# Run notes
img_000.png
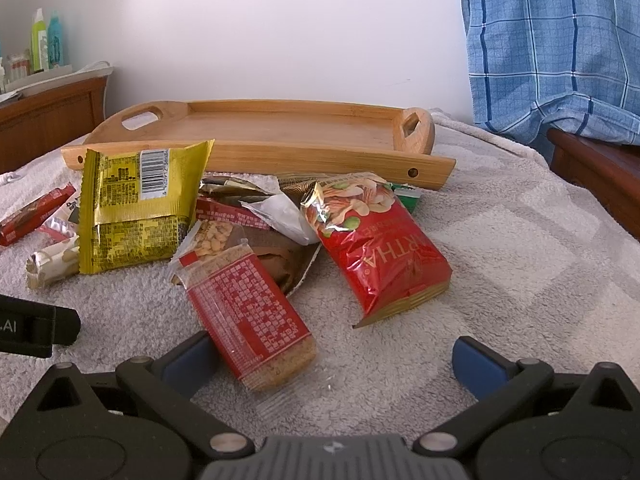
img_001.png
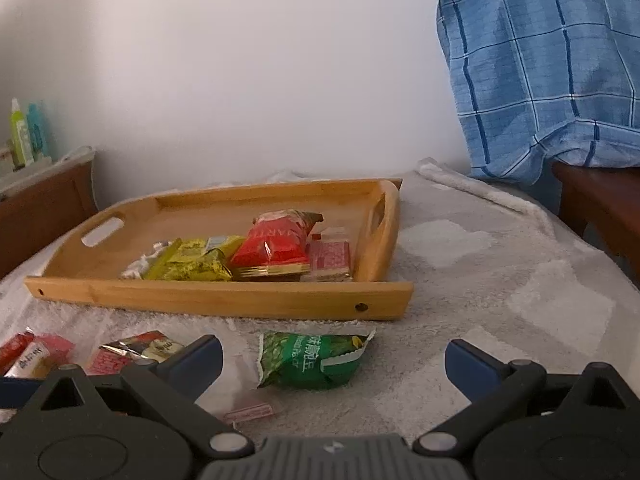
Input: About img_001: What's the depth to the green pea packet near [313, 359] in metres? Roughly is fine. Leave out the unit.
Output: 0.18
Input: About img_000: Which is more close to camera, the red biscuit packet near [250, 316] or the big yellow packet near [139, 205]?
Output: red biscuit packet
